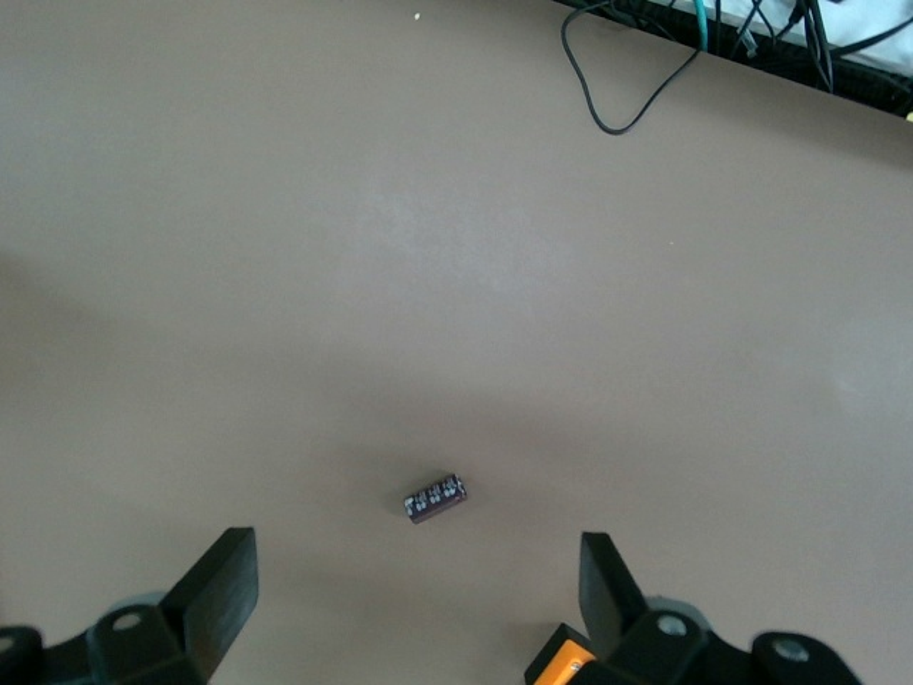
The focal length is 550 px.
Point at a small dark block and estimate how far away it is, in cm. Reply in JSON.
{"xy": [434, 498], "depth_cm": 57.6}
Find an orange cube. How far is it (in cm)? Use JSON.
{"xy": [561, 662], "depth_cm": 56.7}
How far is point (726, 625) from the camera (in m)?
0.611
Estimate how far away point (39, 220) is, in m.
0.574
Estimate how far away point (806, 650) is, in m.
0.094
